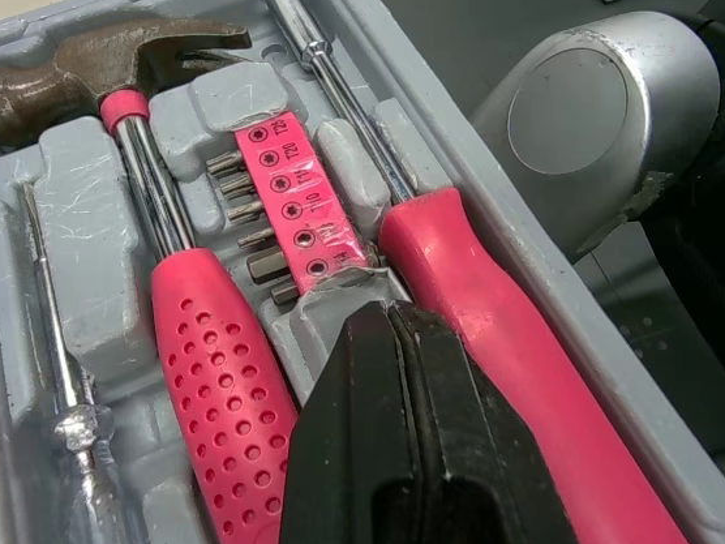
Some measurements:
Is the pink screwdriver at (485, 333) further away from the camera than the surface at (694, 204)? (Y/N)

N

